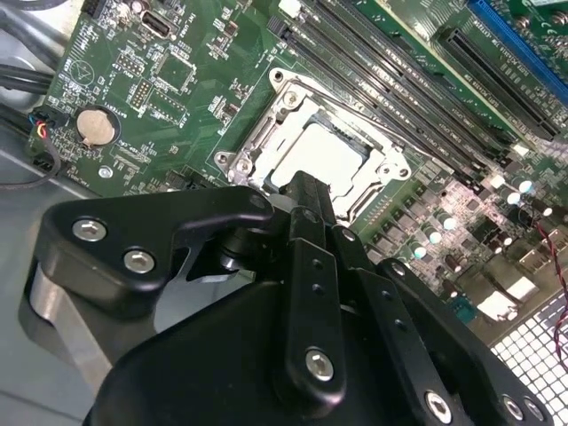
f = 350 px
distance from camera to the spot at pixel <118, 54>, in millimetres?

Approximately 182 millimetres.

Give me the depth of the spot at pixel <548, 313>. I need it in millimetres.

Estimated at 216 millimetres.

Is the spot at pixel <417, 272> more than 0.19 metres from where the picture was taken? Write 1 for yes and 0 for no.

1

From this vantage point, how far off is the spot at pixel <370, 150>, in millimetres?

Somewhere near 204 millimetres.

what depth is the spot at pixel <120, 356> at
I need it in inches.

The depth is 2.5 inches.

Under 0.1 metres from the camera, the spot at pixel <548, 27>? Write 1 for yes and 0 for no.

0

